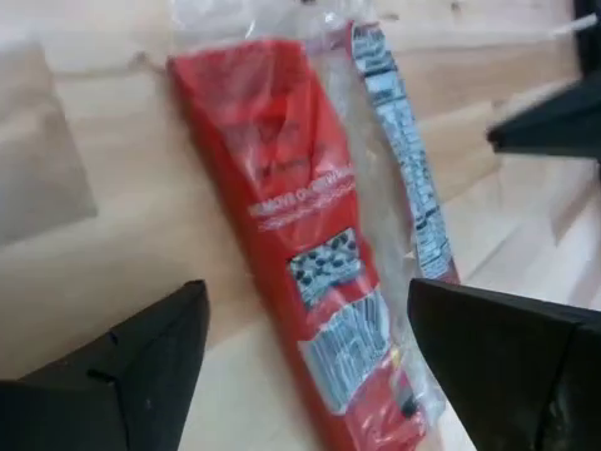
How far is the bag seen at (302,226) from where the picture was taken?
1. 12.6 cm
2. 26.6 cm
1.
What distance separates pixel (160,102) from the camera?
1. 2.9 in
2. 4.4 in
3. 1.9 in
2.
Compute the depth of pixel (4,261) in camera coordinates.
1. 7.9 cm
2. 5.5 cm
1.
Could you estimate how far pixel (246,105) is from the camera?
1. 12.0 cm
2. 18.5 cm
1.
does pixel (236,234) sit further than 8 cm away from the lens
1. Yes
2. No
1.
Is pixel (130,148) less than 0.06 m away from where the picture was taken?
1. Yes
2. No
2.
